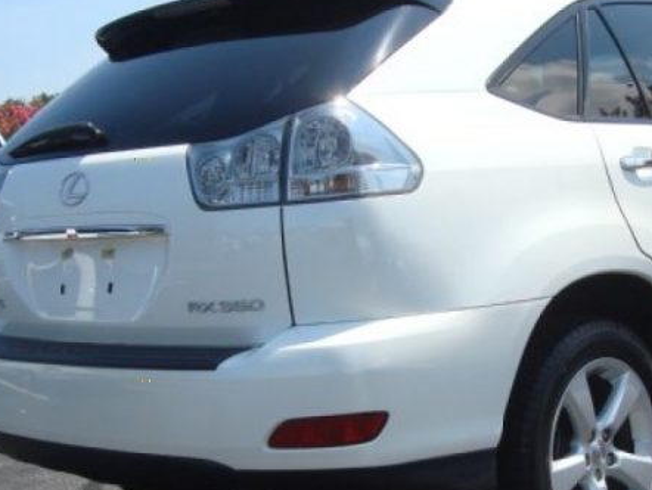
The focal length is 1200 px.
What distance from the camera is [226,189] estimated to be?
307 centimetres

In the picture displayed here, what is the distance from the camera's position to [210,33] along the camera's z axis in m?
3.65

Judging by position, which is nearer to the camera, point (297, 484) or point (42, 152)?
point (297, 484)

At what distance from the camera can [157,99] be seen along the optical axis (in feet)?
11.5

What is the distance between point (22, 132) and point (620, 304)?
1.96 metres

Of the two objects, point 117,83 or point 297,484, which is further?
point 117,83

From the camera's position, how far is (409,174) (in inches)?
119

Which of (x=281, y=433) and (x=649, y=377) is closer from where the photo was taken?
(x=281, y=433)

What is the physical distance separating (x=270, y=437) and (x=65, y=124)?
4.15 feet

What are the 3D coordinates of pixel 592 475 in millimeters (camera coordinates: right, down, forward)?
(781, 678, 3447)

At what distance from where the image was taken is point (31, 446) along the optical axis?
11.2ft

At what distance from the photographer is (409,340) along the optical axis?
116 inches

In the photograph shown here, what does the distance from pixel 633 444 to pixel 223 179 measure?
60.5 inches

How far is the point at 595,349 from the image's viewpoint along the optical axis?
343 centimetres

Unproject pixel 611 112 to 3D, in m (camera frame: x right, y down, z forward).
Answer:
(0.89, -0.41, 3.69)

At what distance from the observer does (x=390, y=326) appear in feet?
9.65

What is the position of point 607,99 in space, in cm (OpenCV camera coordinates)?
(88, -45, 371)

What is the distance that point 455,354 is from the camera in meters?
3.01

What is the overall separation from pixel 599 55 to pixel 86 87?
1622 mm

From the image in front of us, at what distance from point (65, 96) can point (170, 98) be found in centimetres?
63

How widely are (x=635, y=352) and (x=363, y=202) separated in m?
1.12
